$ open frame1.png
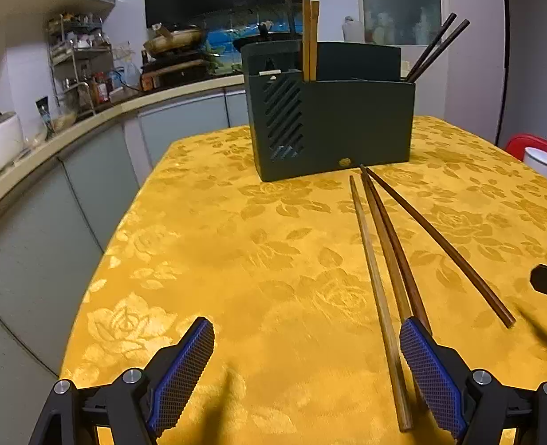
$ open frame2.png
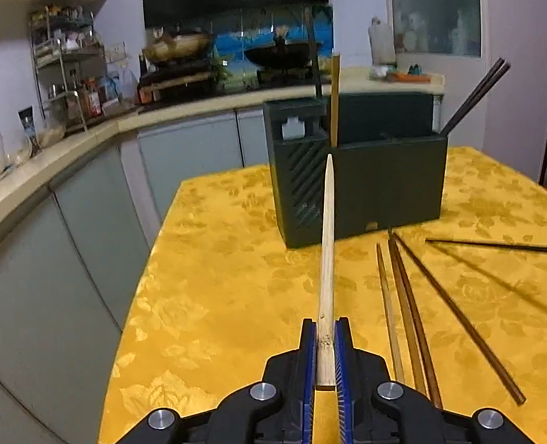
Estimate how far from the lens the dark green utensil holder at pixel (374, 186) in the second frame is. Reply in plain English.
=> Roughly 351 mm.
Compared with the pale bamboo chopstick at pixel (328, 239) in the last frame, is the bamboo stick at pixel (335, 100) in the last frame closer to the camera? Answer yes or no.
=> No.
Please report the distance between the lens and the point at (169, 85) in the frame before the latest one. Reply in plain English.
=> Depth: 1088 mm.
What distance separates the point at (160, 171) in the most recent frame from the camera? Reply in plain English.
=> Around 1131 mm.
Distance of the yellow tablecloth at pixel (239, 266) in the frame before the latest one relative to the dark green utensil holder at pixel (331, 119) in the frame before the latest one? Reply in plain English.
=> Roughly 199 mm in a straight line.
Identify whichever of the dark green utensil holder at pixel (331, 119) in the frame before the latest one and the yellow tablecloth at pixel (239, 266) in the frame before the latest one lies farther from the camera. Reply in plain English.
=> The dark green utensil holder is the farther one.
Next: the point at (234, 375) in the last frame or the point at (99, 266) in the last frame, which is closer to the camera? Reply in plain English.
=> That's the point at (234, 375) in the last frame.
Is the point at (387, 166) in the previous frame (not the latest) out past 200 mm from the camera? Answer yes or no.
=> Yes.
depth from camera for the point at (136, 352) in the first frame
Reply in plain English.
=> About 148 mm from the camera.
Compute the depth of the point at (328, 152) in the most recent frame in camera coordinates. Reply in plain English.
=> 325 mm.
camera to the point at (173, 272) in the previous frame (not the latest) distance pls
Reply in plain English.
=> It's roughly 211 mm from the lens.
